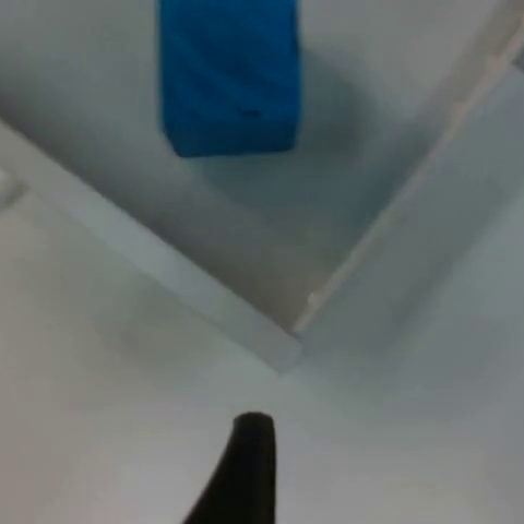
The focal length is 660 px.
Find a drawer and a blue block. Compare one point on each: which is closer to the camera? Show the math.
Drawer: pixel (254, 239), depth ≈ 28.5 cm
Blue block: pixel (229, 51), depth ≈ 23.6 cm
Compare the depths: 23.6 < 28.5
Closer to the camera: blue block
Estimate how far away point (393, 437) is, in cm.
27.4
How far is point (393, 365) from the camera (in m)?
0.279
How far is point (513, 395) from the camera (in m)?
0.279
